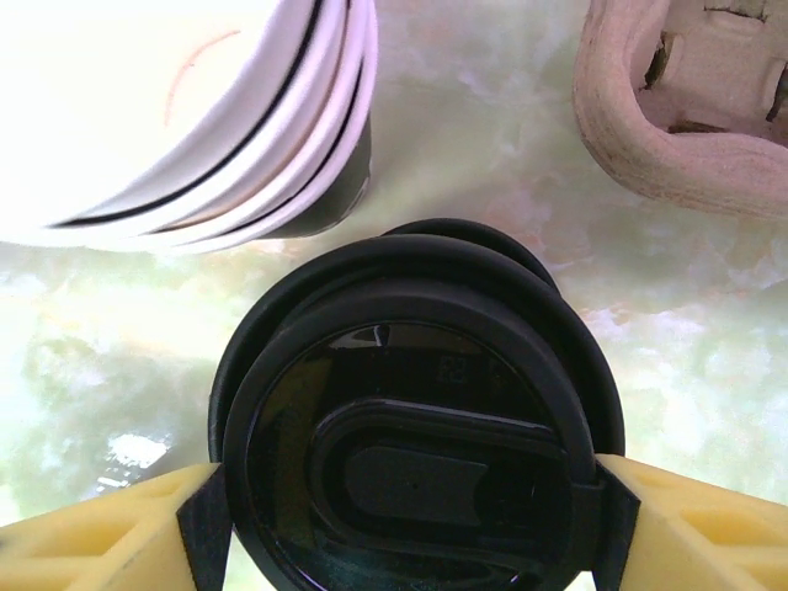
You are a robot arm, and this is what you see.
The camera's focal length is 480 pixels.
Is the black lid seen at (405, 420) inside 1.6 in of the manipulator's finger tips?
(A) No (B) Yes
B

